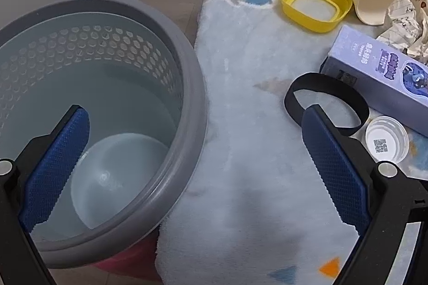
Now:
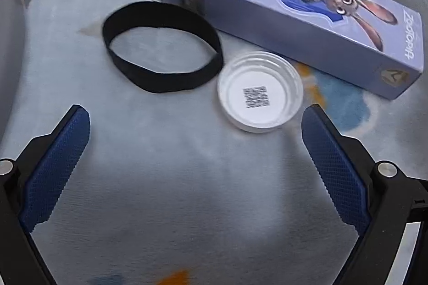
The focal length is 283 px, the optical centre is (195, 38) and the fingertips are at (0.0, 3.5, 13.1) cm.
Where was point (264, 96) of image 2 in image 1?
[385, 145]
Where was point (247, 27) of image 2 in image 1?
[380, 100]
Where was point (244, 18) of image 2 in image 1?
[380, 94]
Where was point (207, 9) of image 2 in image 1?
[357, 86]
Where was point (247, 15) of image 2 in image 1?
[383, 93]
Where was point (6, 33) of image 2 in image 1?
[198, 80]
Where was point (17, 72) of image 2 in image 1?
[205, 114]
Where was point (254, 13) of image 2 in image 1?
[387, 92]
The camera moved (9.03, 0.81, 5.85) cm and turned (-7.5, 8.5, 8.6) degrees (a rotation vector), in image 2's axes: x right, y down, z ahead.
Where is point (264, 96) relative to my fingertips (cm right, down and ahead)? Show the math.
Same point in image 1: (385, 145)
Lens distortion: too large to triangulate
Estimated depth ≈ 13.6 cm
Right of the camera = (x - centre x) × depth / focal length = (264 - 195) × 13.6 / 283 = 3.3 cm
Down from the camera = (y - centre y) × depth / focal length = (96 - 38) × 13.6 / 283 = 2.8 cm
From the fingertips = (right, down, depth) - fingertips = (3.3, 2.8, 13.6) - (0.0, 3.5, 13.1) = (3.3, -0.7, 0.5) cm
If I closed now, would that point be between the fingertips? maybe
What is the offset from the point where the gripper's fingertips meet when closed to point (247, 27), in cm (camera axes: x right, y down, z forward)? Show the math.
Same point in image 1: (380, 100)
Lens distortion: too large to triangulate
Estimated depth ≈ 14.5 cm
Right of the camera = (x - centre x) × depth / focal length = (247 - 195) × 14.5 / 283 = 2.7 cm
Down from the camera = (y - centre y) × depth / focal length = (27 - 38) × 14.5 / 283 = -0.6 cm
From the fingertips = (right, down, depth) - fingertips = (2.7, -0.6, 14.5) - (0.0, 3.5, 13.1) = (2.7, -4.1, 1.4) cm
If I closed now, would that point be between the fingertips? no
